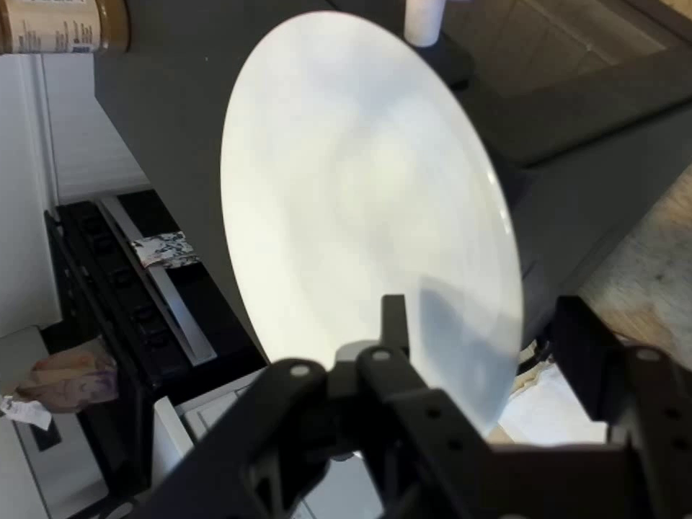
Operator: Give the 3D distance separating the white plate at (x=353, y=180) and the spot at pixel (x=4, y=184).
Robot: They're about 174.6 centimeters apart.
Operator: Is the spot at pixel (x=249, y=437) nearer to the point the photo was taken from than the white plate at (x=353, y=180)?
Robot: Yes
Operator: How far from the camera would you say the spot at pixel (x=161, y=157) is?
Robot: Maybe 35.3 centimeters.
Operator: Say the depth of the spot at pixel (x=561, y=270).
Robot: It's 25.8 centimeters away.
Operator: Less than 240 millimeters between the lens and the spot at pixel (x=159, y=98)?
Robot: No
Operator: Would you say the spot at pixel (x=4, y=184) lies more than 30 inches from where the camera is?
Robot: Yes
